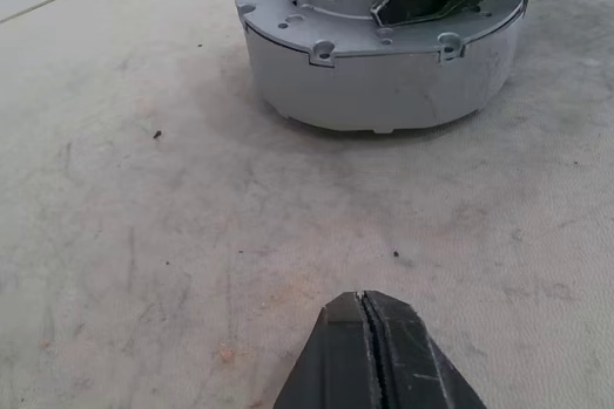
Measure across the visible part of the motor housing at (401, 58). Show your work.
Real size ~ 7.5 cm
Edge pixels: (249, 58), (512, 58)
Size in pixels = 512 - 249 = 263 px
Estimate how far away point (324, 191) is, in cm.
12.1
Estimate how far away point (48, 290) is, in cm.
10.6
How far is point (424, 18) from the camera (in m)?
0.124
